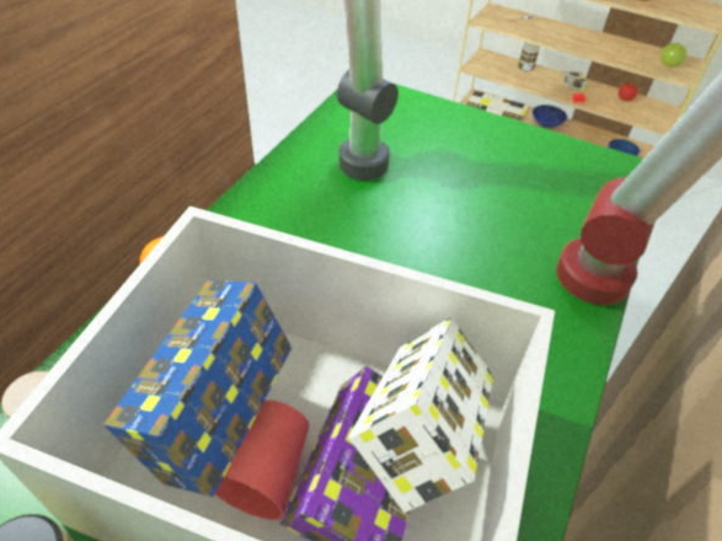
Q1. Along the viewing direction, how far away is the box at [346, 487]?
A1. It's roughly 52.7 cm from the lens.

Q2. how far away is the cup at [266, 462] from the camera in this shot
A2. 54.5 cm or so.

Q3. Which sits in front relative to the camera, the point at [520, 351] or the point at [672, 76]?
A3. The nearer one is the point at [520, 351].

